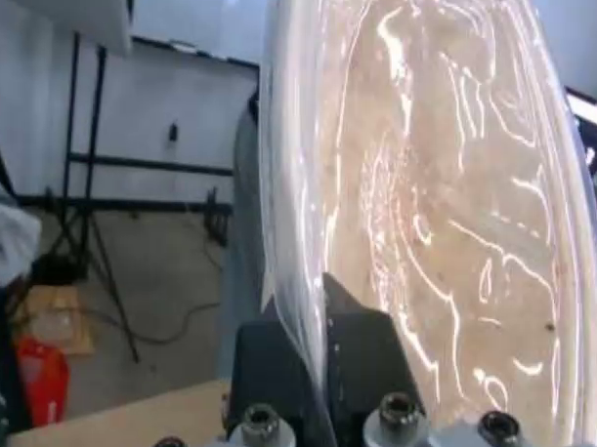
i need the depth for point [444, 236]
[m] From where the picture was taken, point [444, 236] is about 0.189 metres away.
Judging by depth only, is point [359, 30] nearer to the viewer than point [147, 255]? Yes.
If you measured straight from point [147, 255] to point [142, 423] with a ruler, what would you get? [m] Going straight from point [147, 255] to point [142, 423] covers 1.987 metres.
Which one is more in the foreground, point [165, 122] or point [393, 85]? The nearer to the camera, of point [165, 122] and point [393, 85], is point [393, 85].
